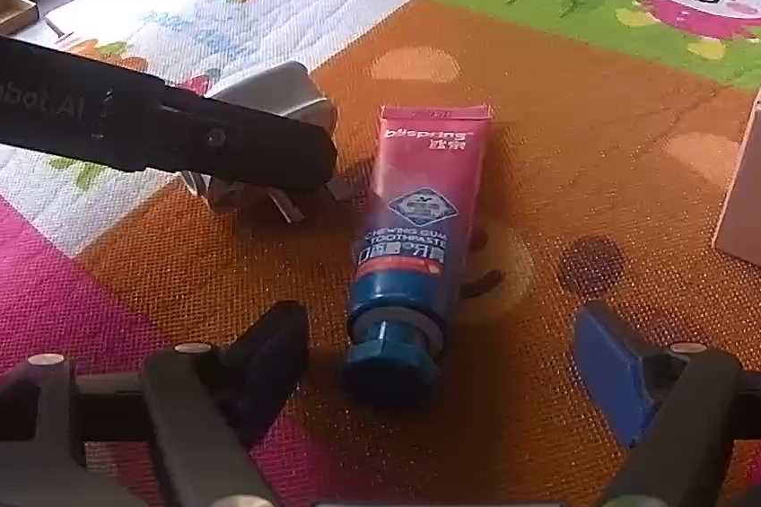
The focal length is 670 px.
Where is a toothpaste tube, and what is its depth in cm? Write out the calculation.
Location: (412, 242)
Endpoints: (357, 243), (463, 262)
Size in the image = sqrt((463 - 357)^2 + (262 - 243)^2) = 108 px
True size: about 2.8 cm
Depth = focal length * true size / size in the image = 670 * 2.8 / 108 = 17.4 cm
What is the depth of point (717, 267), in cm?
17.9
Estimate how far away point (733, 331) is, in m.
0.16
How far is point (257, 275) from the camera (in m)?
0.18
